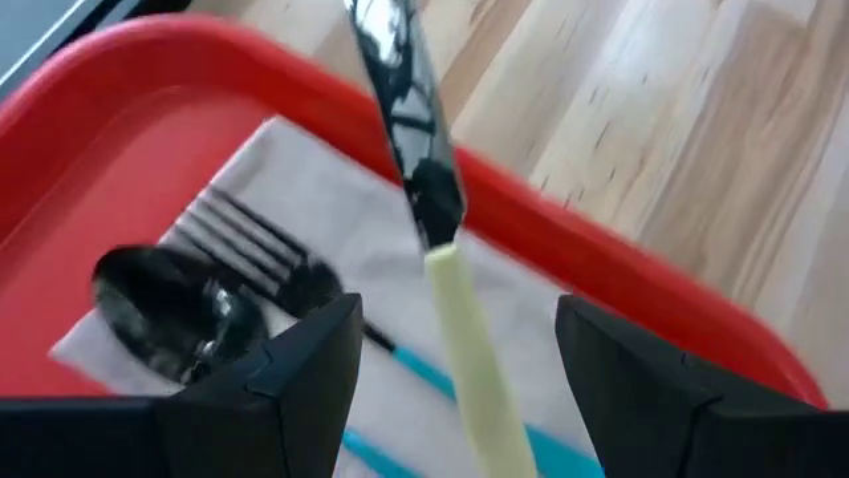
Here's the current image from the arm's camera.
Suppose the picture were reflected as in a mirror. Where would the fork located at x=293, y=278 sit relative to the gripper, right or left?
Options: left | right
right
In the unaltered camera image, is the fork located at x=293, y=278 to the right or left of the gripper?
Options: right | left
left
Is the horizontal gap from the black spoon located at x=181, y=312 to the right edge bigger than half the image width?
Options: yes | no
yes
